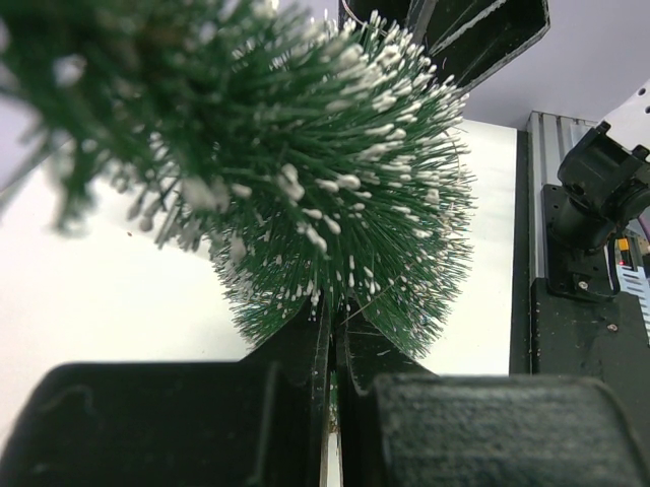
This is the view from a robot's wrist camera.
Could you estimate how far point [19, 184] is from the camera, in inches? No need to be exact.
23
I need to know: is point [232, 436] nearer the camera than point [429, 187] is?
Yep.
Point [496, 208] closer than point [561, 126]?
Yep.
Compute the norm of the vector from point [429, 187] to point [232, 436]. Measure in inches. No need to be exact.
4
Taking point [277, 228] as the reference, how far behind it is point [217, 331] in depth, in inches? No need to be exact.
12
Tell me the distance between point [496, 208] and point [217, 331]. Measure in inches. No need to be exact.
16
